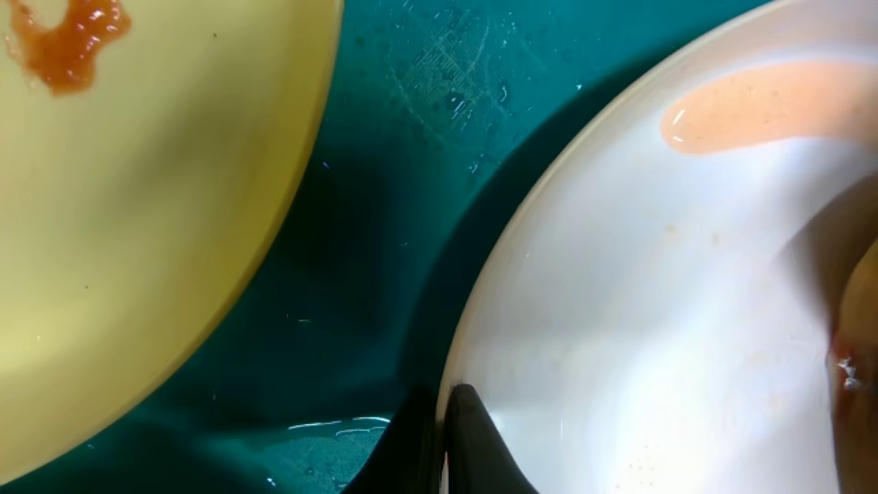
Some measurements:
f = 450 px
Question: In the end effector's frame, what displacement reaches the plate at (x=641, y=343), in inches? Round it.
Answer: 2 in right / 0 in up / 1 in forward

Question: Along the tool's pointing axis, how far past the tip is the wet turquoise tray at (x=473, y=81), in inches? Round it.
Answer: ~1 in

